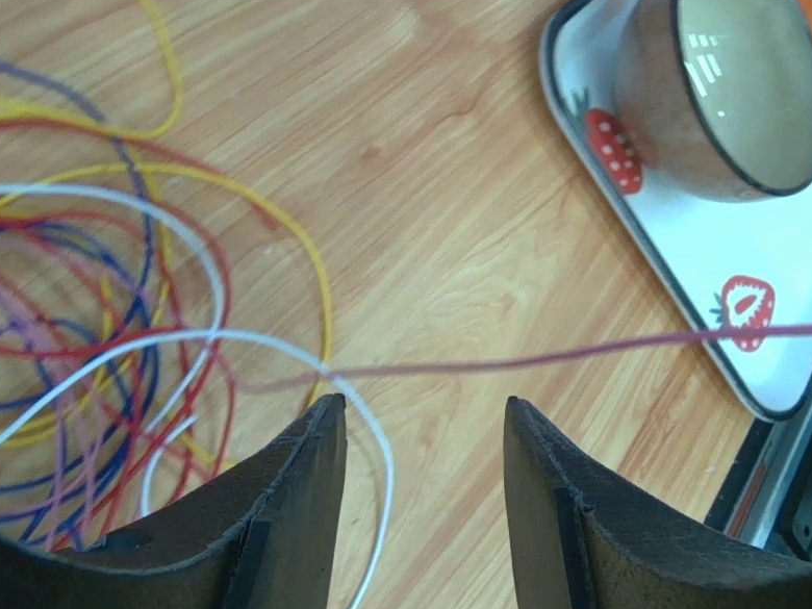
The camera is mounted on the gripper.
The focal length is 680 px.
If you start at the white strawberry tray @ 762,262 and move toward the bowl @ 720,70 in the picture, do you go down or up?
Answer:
Up
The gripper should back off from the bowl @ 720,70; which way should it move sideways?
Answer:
Left
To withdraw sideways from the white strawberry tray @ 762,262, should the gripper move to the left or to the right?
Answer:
Left
